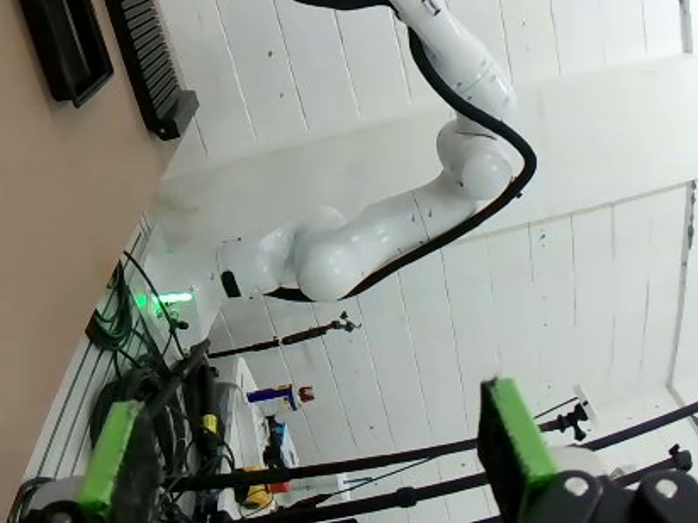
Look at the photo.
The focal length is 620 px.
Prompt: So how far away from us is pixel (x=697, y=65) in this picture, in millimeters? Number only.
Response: 2043

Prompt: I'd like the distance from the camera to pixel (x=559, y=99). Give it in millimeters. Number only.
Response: 2115

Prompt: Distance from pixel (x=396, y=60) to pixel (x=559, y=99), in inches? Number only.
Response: 24.9

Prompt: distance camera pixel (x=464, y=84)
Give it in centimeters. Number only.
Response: 93.7

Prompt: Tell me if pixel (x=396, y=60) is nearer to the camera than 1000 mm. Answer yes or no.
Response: no

